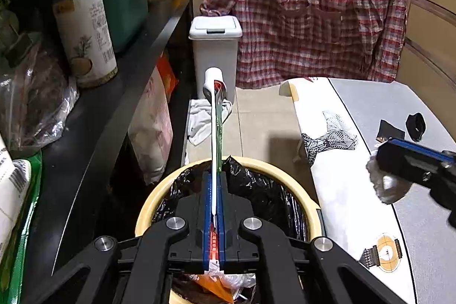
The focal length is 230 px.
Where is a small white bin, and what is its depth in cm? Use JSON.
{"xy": [215, 37], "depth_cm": 76.5}
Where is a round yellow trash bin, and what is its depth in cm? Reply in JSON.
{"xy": [309, 206], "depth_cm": 32.2}
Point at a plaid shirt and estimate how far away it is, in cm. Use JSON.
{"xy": [320, 7], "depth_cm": 81.9}
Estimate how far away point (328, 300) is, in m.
0.043
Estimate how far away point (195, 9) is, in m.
0.927
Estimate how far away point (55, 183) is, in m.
0.152
